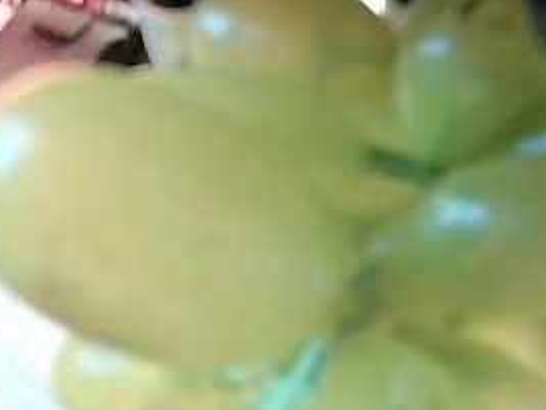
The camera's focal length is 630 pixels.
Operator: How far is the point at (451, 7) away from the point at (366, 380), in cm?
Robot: 4.3 cm
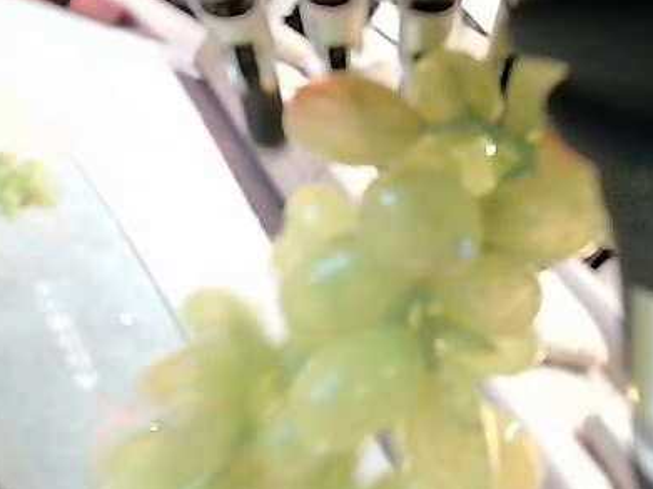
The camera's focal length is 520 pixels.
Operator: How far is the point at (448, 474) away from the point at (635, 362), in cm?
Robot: 8.3 cm
